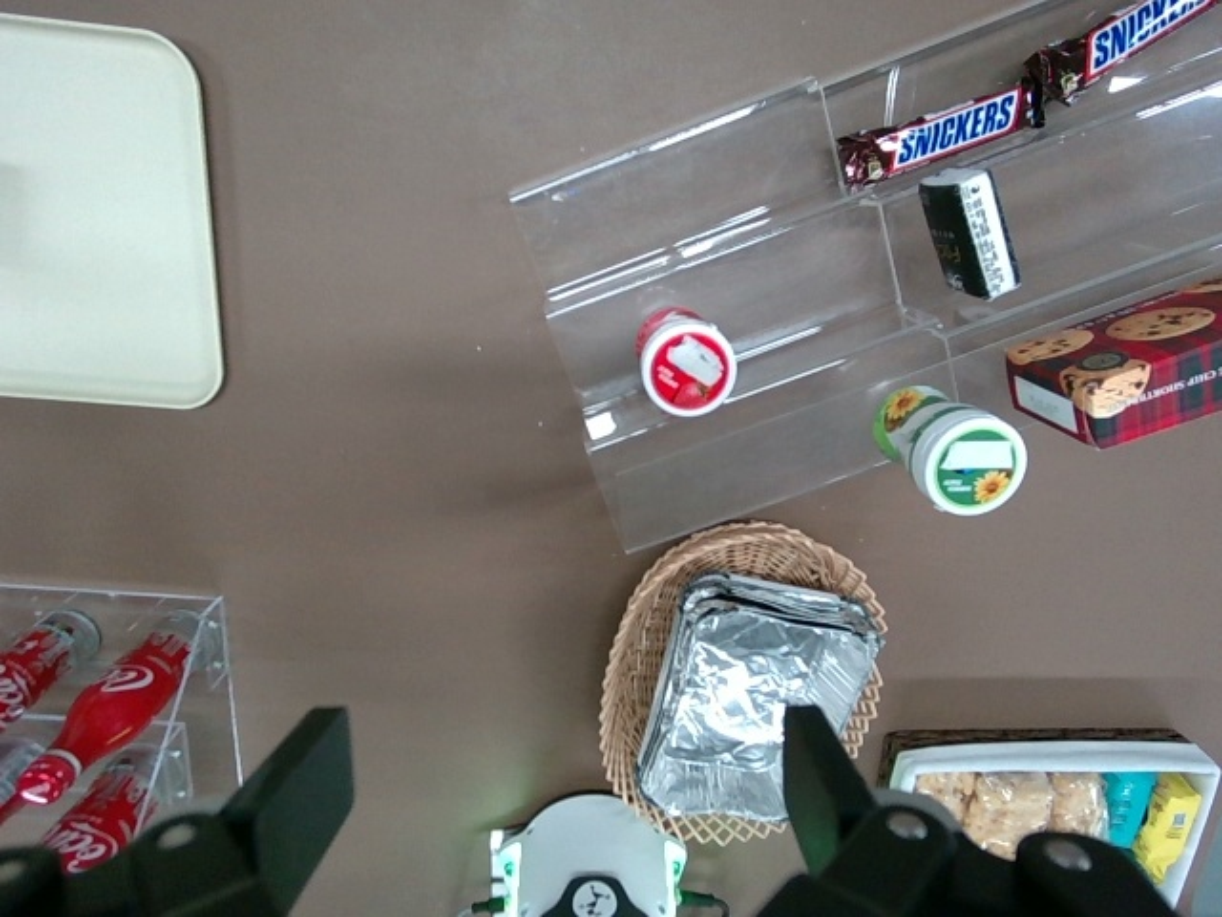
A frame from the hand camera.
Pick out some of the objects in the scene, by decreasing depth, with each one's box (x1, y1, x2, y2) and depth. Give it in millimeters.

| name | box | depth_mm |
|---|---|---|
| round wicker basket | [600, 522, 886, 846] | 621 |
| clear plastic tiered shelf | [512, 0, 1222, 550] | 576 |
| foil-wrapped package | [638, 573, 884, 821] | 571 |
| chocolate bar | [836, 82, 1043, 191] | 475 |
| white cylindrical container | [636, 308, 737, 416] | 417 |
| white cylindrical container | [874, 386, 1027, 516] | 375 |

